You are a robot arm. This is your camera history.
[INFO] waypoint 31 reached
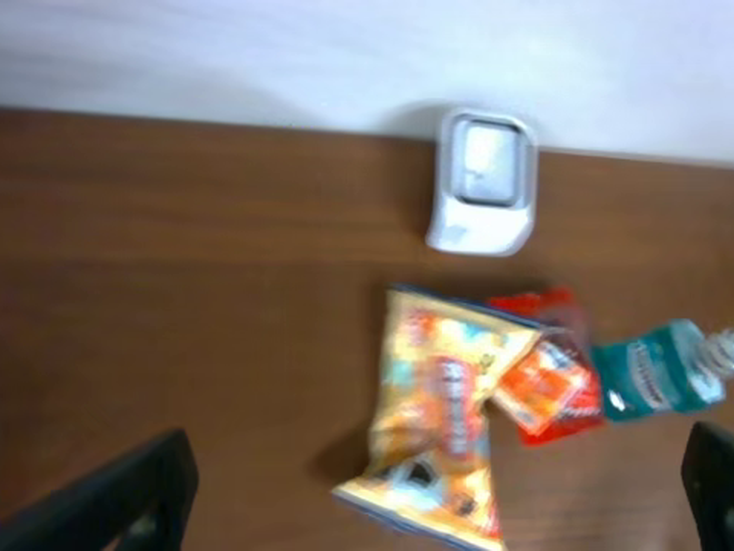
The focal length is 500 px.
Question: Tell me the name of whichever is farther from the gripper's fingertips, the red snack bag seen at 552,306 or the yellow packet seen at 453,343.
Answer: the red snack bag

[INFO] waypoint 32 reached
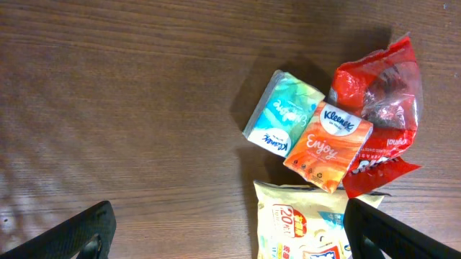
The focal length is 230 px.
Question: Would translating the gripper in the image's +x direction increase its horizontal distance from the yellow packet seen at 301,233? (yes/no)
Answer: no

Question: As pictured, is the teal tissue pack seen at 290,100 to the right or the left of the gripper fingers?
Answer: right

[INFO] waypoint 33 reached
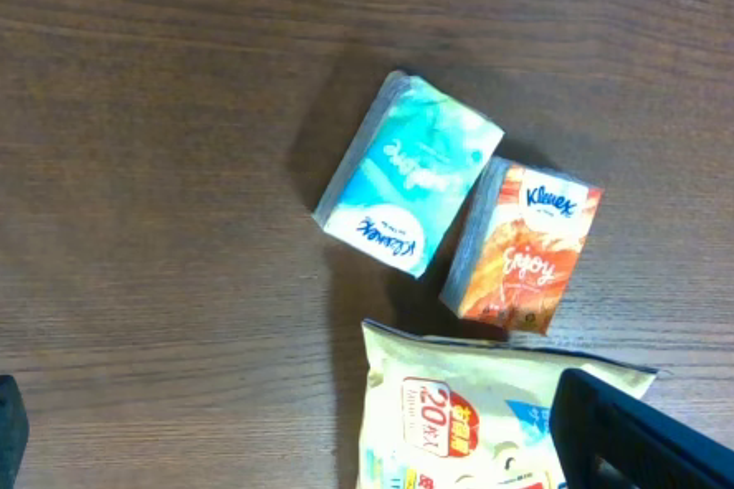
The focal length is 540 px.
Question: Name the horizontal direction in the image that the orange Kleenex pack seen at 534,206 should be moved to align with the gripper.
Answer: left

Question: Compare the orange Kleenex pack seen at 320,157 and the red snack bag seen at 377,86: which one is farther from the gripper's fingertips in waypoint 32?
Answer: the red snack bag

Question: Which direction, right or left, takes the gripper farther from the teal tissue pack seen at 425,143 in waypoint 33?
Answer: left

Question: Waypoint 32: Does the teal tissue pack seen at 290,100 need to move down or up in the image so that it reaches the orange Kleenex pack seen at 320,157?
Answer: down

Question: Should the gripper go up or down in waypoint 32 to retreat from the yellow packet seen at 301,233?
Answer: up

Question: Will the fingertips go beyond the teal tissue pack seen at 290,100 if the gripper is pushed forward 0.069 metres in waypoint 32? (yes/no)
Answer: no

